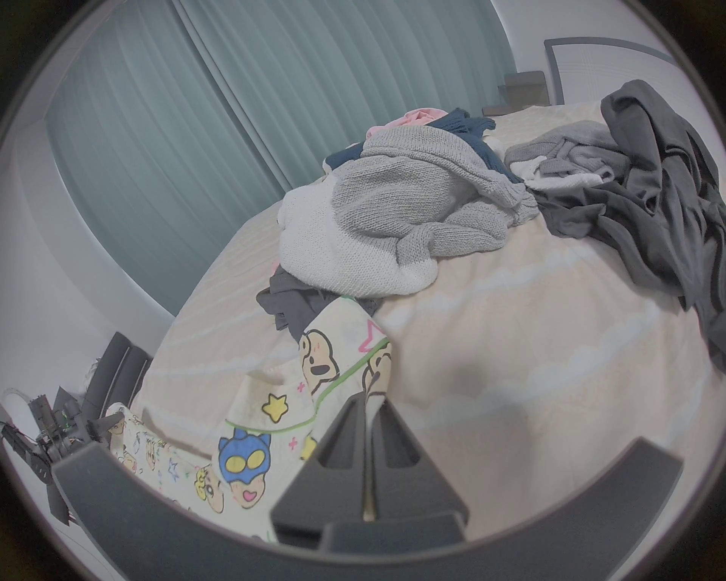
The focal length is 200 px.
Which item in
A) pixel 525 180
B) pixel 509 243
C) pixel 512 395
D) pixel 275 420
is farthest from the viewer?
pixel 525 180

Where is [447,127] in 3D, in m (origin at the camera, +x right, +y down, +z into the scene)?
(0.092, -0.177, 0.165)

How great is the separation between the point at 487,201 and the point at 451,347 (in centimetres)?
14.1

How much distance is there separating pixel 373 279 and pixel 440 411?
9.6 centimetres

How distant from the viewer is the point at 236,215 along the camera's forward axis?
1080 millimetres

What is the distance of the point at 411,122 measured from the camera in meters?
0.229

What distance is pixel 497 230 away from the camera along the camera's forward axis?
0.144 metres

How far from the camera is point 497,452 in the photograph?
0.217 feet

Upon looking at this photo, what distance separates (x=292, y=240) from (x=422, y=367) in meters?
0.147

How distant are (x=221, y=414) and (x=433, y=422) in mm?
194

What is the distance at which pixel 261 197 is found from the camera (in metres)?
1.031

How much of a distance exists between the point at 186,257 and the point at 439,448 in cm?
180.9

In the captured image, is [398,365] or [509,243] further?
[509,243]

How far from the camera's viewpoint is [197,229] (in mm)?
1070

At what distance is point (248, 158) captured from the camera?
866 mm

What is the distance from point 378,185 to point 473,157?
9.6 cm

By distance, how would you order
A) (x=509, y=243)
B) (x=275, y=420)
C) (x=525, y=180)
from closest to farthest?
(x=275, y=420)
(x=509, y=243)
(x=525, y=180)

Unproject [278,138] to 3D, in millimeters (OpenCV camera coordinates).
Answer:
(-450, -810, 834)

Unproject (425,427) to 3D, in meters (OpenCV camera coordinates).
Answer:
(0.034, 0.073, 0.089)

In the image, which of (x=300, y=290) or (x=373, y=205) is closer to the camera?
(x=373, y=205)

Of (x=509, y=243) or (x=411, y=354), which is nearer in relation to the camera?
(x=411, y=354)

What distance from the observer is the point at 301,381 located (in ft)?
0.464

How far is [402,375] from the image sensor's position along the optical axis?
11.5 cm
